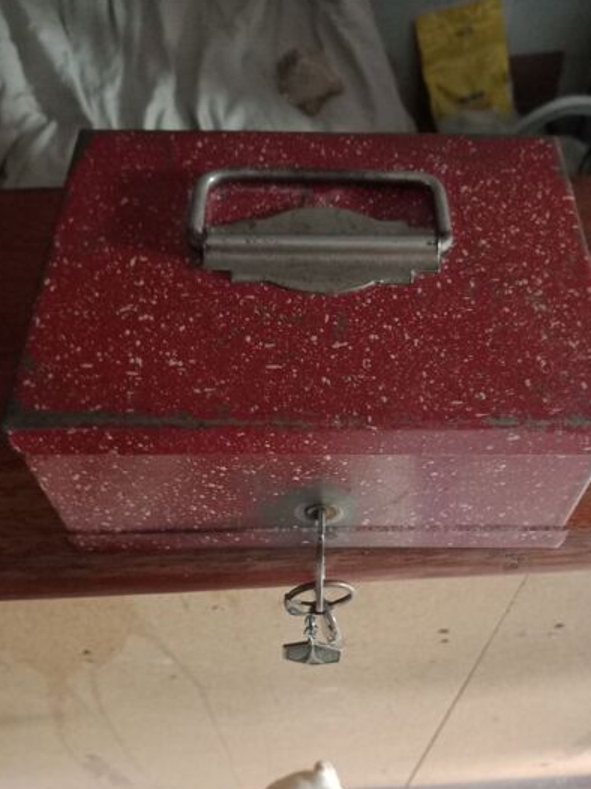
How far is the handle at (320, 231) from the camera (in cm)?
29.5
